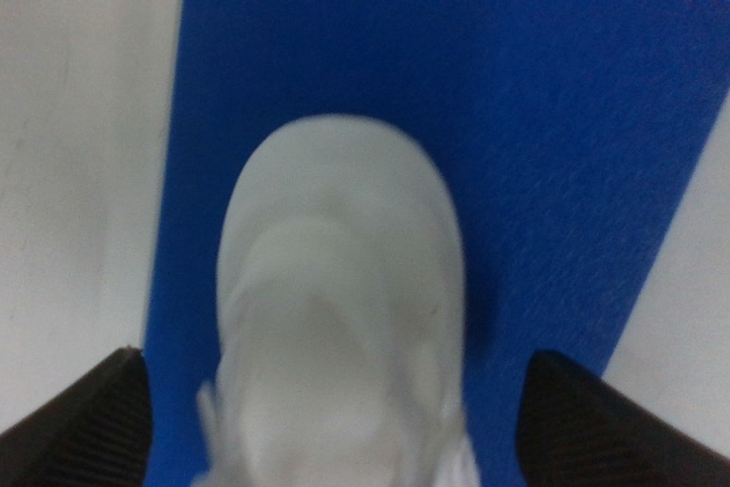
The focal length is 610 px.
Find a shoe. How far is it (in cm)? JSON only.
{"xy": [337, 271], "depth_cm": 11.7}
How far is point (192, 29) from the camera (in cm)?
12.5
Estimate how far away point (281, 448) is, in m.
0.110
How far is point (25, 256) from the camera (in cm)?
14.6
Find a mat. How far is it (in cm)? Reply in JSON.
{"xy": [568, 161], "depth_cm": 11.6}
